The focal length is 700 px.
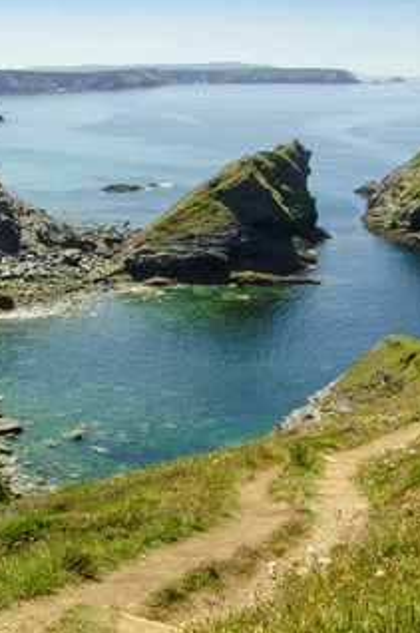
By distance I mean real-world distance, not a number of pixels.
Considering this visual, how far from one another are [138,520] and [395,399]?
86.1ft

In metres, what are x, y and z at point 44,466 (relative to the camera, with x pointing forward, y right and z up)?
(49.95, -12.12, -11.08)

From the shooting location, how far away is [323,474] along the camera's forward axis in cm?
2347

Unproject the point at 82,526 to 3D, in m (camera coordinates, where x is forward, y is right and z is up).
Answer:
(17.53, -3.29, -5.46)

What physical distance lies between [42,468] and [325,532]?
3553cm

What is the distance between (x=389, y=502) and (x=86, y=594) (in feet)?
26.3

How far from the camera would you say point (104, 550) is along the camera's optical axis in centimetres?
1588

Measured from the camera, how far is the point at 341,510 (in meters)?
19.8

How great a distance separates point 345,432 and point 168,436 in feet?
92.1

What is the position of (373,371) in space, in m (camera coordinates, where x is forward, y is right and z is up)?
(57.44, 13.07, -4.60)

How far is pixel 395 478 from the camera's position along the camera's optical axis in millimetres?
20523

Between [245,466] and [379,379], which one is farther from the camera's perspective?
[379,379]

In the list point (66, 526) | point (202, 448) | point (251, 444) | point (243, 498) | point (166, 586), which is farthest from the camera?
point (202, 448)

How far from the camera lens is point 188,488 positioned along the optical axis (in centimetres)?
2118

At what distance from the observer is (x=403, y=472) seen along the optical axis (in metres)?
20.7

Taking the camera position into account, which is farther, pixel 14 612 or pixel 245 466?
pixel 245 466

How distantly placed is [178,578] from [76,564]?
228cm

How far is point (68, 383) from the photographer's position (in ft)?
221

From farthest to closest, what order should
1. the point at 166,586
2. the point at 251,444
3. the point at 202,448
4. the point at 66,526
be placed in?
the point at 202,448 > the point at 251,444 > the point at 66,526 > the point at 166,586

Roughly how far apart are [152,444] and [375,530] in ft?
139

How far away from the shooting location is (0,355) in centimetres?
7437

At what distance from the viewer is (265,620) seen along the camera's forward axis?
789cm

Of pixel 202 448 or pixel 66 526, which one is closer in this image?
pixel 66 526
